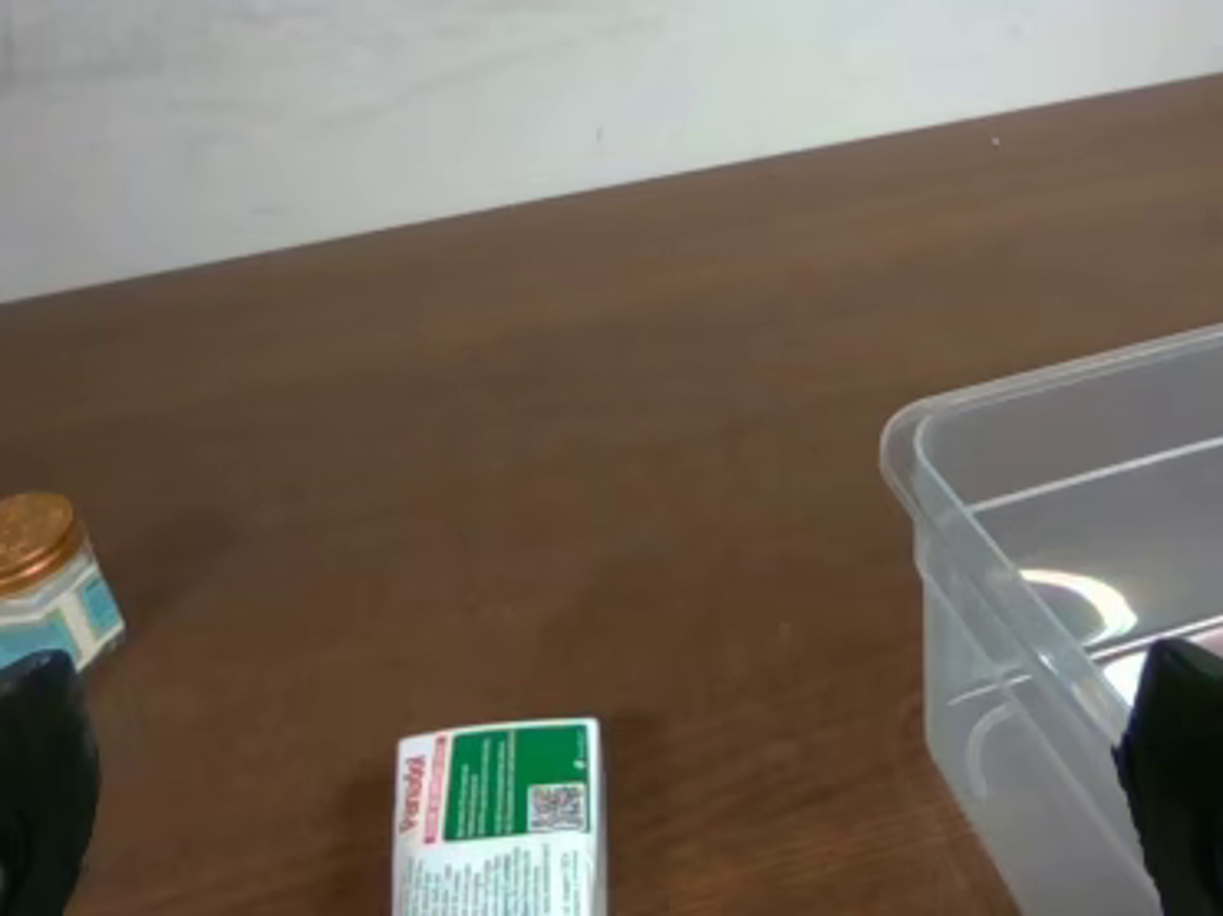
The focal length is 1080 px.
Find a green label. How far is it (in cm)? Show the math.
Pixel: (519, 766)
Opposite edges: (449, 782), (588, 782)
Apparent span = 588 − 449 = 139 px
Physical span ≈ 3.3 cm
Depth = focal length × physical span ÷ apparent span = 1080 × 3.3 ÷ 139 = 25.6 cm
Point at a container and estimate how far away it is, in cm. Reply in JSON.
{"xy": [18, 558], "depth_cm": 31.5}
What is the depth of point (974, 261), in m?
0.520
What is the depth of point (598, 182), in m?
0.647
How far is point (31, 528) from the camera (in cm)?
32.6
